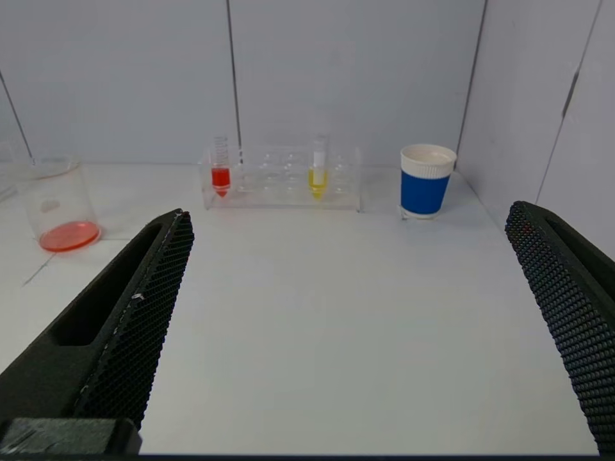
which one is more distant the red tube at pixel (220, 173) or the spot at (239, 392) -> The red tube at pixel (220, 173)
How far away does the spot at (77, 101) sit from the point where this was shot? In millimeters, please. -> 727 mm
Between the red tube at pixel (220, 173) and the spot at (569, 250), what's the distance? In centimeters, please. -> 56.9 cm
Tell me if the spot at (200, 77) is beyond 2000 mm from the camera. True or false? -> False
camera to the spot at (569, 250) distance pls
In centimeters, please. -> 9.8 cm
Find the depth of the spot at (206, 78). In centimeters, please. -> 70.3 cm
